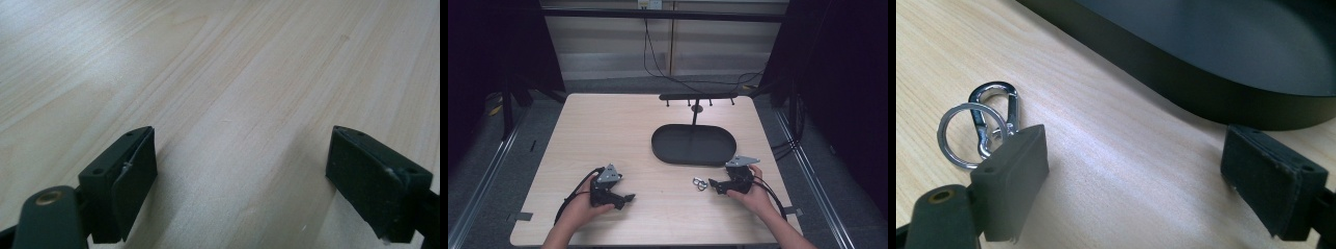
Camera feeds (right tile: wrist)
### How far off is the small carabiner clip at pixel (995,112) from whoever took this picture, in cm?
10.8 centimeters

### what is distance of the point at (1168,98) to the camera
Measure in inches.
4.7 inches

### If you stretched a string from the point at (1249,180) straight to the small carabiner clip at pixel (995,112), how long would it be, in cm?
10.9 centimeters

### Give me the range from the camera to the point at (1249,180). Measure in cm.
7.4 centimeters

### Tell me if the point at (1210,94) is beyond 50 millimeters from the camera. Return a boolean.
true

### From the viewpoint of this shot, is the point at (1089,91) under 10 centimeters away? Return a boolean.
false

